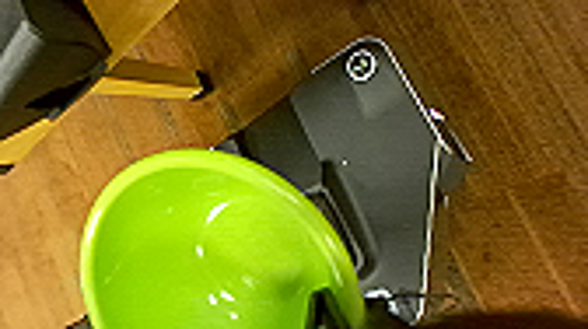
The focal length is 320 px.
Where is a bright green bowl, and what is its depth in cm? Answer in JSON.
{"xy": [211, 250], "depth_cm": 17.1}
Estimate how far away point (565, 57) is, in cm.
69.6
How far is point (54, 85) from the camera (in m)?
0.34
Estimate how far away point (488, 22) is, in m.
0.75
